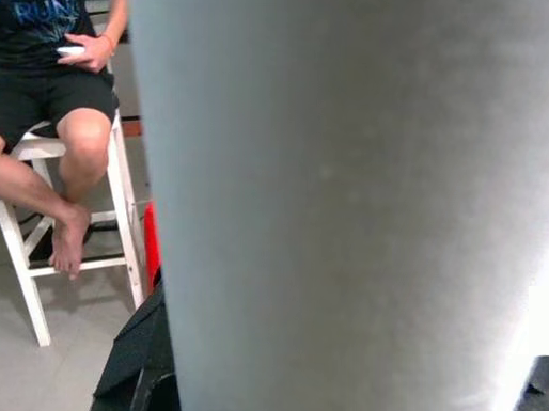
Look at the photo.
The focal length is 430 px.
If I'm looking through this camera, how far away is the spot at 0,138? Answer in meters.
Relative to the camera, the spot at 0,138 sits at a depth of 1.124 m.
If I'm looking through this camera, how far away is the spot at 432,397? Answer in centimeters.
The depth of the spot at 432,397 is 5.7 cm.
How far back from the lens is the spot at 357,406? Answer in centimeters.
The estimated depth of the spot at 357,406 from the camera is 5.7 cm.
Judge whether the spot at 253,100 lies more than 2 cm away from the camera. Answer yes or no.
yes
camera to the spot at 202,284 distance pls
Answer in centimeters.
The distance between the lens and the spot at 202,284 is 5.5 cm.
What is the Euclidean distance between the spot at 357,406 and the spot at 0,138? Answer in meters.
The Euclidean distance from the spot at 357,406 to the spot at 0,138 measures 1.325 m.
